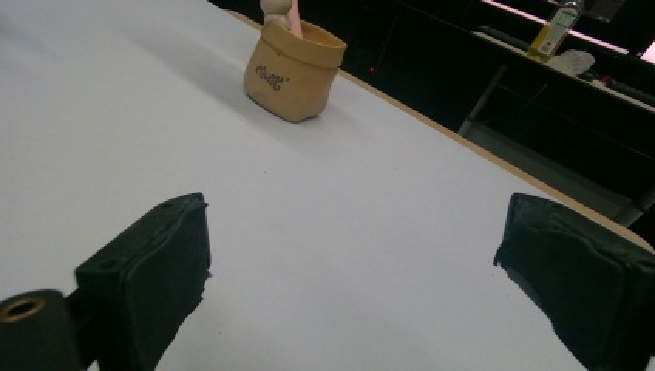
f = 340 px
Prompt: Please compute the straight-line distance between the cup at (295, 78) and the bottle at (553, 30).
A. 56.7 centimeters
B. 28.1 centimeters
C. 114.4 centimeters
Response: C

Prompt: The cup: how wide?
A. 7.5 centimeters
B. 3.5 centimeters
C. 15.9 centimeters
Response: A

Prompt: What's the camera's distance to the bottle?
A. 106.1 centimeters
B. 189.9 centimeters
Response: A

